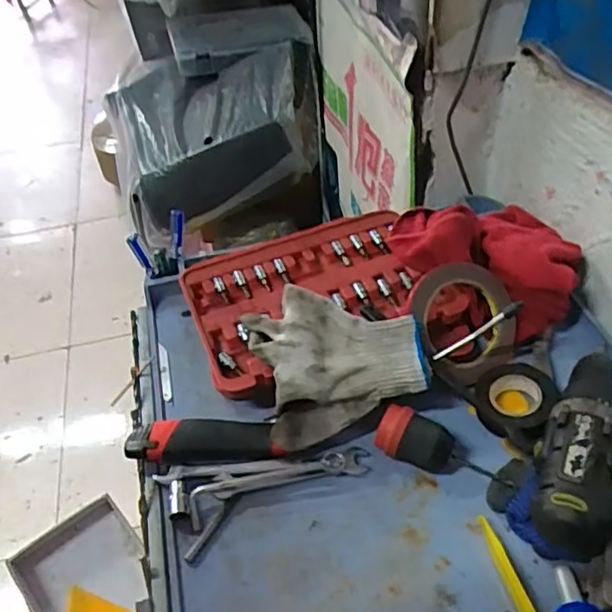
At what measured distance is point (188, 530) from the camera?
19.58 inches

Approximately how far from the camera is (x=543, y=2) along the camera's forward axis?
2.185 feet

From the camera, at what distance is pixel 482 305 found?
60.8 centimetres

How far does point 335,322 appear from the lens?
1.805ft

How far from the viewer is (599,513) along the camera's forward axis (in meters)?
0.433

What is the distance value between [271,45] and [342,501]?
160.6 centimetres

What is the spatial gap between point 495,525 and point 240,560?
0.662ft

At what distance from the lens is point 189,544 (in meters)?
0.491

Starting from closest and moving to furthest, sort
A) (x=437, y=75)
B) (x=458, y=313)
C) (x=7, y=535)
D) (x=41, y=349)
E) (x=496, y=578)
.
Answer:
(x=496, y=578) → (x=458, y=313) → (x=437, y=75) → (x=7, y=535) → (x=41, y=349)

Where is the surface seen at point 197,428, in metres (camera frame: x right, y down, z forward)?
(-0.096, 0.109, 0.553)

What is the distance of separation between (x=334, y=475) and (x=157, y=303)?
0.296 metres

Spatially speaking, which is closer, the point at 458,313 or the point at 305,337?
the point at 305,337

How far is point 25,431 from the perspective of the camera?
1.738 meters

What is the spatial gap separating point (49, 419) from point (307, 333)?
1.437 m

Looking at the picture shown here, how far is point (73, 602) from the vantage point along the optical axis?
3.907 ft

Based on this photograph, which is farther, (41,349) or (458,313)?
(41,349)

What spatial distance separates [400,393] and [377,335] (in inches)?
2.09

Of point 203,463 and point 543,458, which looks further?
point 203,463

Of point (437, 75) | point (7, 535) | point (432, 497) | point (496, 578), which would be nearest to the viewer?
point (496, 578)

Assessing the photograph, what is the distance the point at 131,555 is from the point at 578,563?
1.018 meters

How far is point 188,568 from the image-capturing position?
1.569ft

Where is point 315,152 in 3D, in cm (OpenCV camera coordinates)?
(2.0, -34.4, 139.4)

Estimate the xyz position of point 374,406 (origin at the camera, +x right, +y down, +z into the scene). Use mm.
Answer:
(59, 88, 542)
